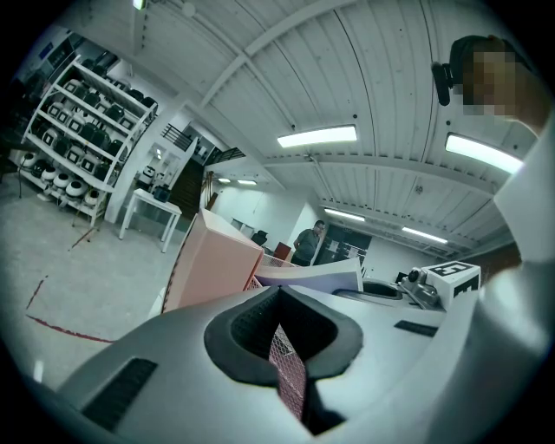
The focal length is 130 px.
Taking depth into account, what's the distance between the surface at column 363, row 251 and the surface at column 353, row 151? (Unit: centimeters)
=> 354.5 centimeters
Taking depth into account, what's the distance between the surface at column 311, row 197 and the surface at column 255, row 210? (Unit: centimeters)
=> 198.0 centimeters
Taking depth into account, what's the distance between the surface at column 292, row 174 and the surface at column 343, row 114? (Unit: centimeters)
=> 225.7 centimeters
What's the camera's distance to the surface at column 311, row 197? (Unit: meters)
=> 3.833 meters
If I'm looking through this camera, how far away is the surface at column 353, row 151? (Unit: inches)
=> 73.4 inches
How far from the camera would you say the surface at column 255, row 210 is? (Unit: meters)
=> 4.551 meters
